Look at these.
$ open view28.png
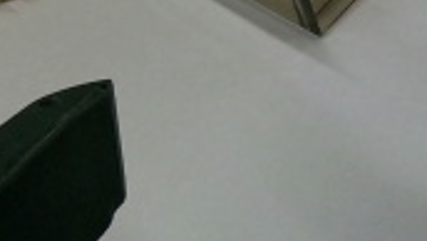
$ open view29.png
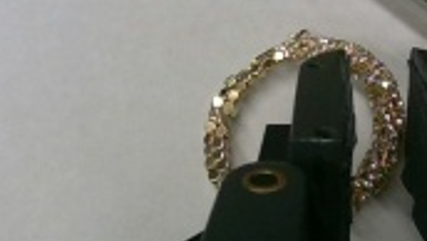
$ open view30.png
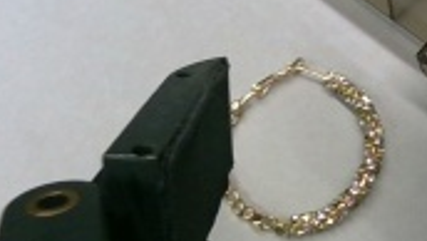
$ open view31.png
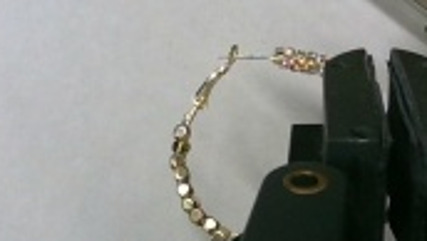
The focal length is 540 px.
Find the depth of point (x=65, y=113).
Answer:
153 millimetres
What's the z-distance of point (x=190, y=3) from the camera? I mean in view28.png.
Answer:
199 millimetres
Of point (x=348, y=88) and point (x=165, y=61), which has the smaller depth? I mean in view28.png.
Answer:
point (x=348, y=88)
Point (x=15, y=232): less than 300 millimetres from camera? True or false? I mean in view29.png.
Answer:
true
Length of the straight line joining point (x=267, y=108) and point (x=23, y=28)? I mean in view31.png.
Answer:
79 millimetres
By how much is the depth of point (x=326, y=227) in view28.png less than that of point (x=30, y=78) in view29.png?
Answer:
22 millimetres
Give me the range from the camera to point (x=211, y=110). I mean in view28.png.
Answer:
168 millimetres
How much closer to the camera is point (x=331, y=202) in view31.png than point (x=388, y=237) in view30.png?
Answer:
53 millimetres
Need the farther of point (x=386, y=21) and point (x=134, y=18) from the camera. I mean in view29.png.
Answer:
point (x=134, y=18)
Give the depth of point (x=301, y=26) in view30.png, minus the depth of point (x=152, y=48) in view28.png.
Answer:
-39 millimetres
